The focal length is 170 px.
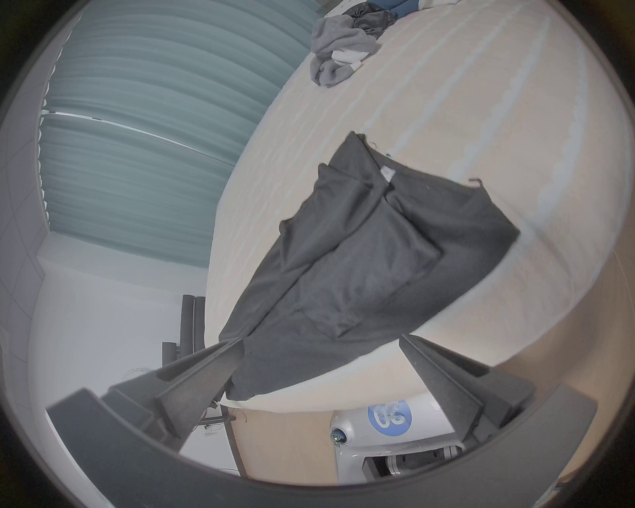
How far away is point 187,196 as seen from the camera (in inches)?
57.42

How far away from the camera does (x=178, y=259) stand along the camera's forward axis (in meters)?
2.001

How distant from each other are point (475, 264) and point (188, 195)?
2.064 metres

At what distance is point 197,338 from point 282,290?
224.4cm

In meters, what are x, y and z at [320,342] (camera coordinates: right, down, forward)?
(0.004, 0.095, 0.174)

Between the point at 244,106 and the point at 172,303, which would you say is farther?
the point at 172,303

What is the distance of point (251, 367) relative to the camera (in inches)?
11.23

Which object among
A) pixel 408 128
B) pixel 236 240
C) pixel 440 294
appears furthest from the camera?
pixel 236 240

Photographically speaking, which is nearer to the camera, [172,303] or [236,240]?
[236,240]

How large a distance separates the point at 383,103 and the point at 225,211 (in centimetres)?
98.7

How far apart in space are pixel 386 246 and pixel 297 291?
5.24 inches

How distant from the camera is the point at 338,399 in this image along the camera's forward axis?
16.4cm

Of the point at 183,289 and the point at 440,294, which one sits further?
the point at 183,289

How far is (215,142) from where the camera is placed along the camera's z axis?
1185 millimetres

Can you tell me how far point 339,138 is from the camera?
0.246 metres

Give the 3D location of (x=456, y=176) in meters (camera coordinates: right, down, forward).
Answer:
(0.120, -0.067, 0.115)

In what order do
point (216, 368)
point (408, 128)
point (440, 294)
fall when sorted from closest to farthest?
point (216, 368) → point (440, 294) → point (408, 128)

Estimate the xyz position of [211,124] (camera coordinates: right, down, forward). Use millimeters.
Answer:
(-876, -1073, 1062)

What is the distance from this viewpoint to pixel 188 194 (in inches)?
56.62

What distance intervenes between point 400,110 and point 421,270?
204 mm

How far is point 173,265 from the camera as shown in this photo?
6.490ft

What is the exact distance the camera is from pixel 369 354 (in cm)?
13.8

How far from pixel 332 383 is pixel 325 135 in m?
0.380
